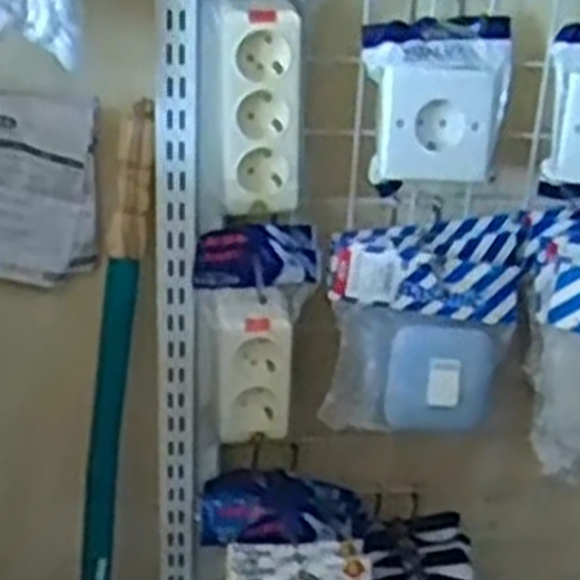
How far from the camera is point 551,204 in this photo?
0.968 meters

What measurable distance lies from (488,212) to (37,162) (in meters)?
0.378

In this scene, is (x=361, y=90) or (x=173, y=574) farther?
(x=173, y=574)

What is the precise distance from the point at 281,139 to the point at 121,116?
142 mm

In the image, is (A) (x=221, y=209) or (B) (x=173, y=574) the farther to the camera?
(B) (x=173, y=574)

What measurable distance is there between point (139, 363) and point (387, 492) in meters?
0.295

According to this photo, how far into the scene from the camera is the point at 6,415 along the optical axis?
3.462 ft

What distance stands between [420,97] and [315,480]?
37.6 centimetres

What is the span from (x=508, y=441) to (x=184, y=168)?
43.5 centimetres

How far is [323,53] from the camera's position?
91.6 cm

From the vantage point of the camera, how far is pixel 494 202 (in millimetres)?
970

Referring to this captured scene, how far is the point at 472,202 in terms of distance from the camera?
3.185 ft

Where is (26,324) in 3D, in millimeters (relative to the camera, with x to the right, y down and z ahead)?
(-229, 30, 1020)

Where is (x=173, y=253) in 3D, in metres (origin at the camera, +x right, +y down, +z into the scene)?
(-0.094, -0.029, 0.944)

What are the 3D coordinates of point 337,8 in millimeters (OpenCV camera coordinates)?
(36, -212, 875)

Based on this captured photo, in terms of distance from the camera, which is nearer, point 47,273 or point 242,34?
point 242,34

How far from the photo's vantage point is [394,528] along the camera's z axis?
1.122m

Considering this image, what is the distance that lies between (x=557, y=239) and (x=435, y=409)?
0.526 ft

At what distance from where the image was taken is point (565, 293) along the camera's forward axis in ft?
2.642

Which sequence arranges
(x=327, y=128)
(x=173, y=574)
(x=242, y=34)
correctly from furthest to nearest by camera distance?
(x=173, y=574) → (x=327, y=128) → (x=242, y=34)

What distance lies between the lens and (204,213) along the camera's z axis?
3.028ft

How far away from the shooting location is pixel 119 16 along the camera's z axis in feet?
2.959

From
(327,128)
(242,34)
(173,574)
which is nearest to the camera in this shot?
(242,34)
